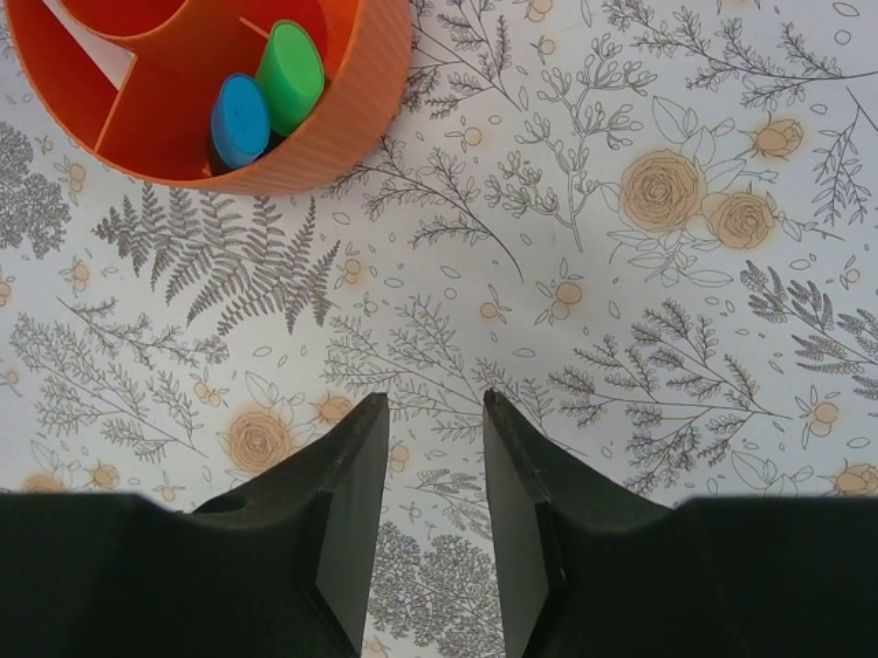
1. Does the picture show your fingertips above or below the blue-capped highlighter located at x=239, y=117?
below
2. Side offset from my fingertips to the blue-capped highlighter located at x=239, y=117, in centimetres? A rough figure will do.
left by 6 cm
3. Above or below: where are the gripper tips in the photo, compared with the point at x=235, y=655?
above
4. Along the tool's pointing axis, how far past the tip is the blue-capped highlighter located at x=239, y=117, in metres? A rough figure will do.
0.08 m
